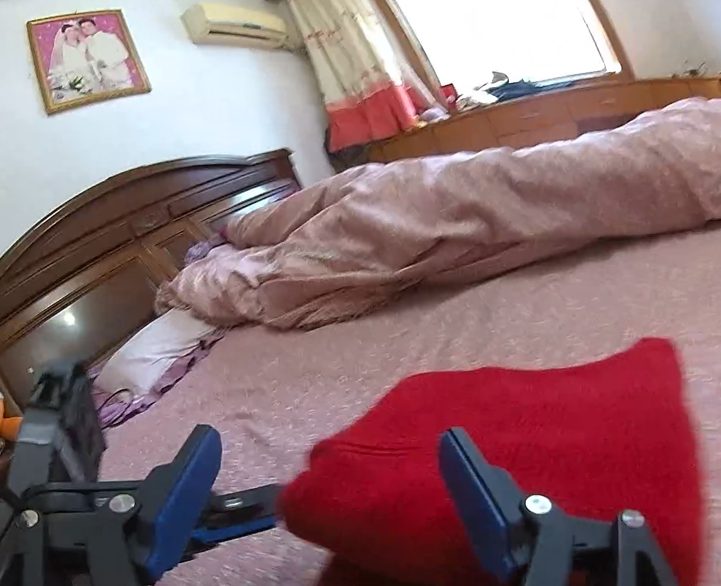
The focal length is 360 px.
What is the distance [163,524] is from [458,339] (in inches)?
15.58

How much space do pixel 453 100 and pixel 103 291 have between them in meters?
2.46

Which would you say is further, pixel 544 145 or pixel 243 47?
pixel 243 47

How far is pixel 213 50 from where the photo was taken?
1711 millimetres

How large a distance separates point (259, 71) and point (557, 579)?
263.3 cm

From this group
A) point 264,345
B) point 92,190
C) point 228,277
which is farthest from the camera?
point 92,190

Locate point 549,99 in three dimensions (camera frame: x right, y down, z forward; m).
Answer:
(1.145, -1.190, 1.701)

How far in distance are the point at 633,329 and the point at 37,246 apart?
147.0cm

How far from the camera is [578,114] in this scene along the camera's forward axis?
64.47 inches

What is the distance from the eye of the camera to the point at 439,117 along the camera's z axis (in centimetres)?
222.9

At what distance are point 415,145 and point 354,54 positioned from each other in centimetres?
85.1

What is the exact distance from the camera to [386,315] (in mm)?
562

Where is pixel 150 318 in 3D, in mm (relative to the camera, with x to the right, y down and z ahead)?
(-726, 71, 1087)

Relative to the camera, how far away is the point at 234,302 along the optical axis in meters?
0.81

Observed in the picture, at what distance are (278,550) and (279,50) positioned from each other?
2960mm

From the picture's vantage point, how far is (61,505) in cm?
8.2

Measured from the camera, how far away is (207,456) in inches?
3.65

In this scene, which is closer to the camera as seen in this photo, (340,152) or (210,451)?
(210,451)

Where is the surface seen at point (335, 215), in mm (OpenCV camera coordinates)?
(-45, -143, 652)

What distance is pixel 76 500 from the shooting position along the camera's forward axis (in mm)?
87

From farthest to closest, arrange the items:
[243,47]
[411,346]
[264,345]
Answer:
1. [243,47]
2. [264,345]
3. [411,346]

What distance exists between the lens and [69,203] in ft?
3.07

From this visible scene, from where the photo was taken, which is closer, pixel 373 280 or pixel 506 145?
pixel 373 280
